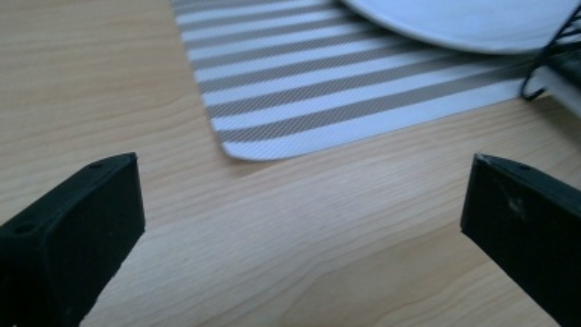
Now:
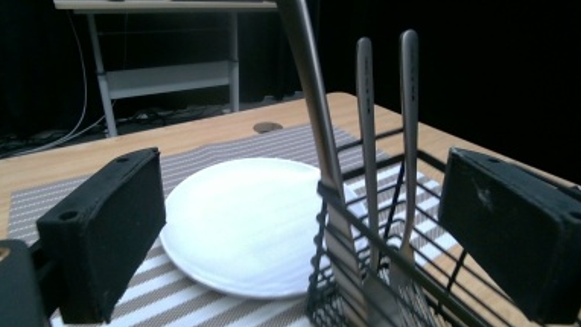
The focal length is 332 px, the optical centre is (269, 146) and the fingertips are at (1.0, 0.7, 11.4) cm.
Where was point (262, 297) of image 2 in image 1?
[485, 52]
